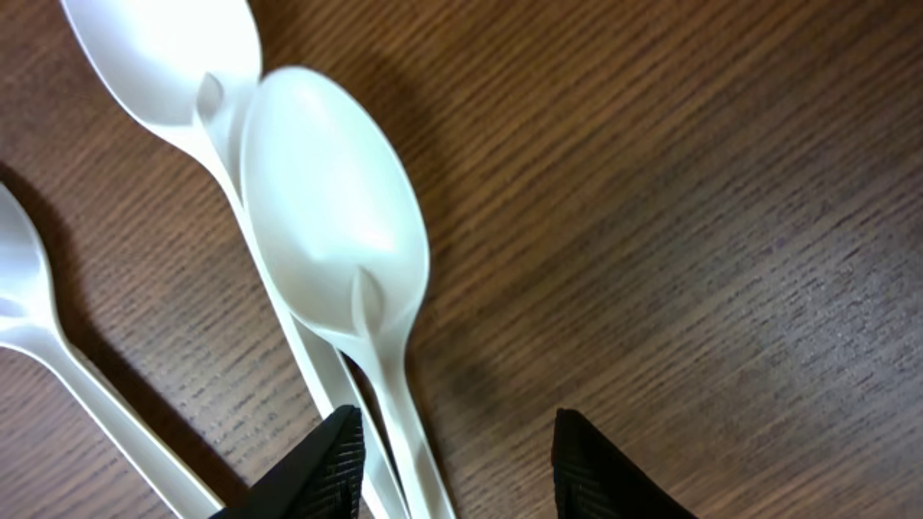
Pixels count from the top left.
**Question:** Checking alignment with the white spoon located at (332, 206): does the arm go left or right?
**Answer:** left

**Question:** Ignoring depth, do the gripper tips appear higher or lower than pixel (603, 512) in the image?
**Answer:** higher

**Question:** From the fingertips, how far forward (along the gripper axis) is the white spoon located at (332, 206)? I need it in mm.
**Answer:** 23

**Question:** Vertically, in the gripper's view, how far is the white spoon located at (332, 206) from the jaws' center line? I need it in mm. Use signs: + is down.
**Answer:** -40

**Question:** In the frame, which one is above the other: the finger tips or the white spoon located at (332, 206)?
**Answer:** the white spoon located at (332, 206)

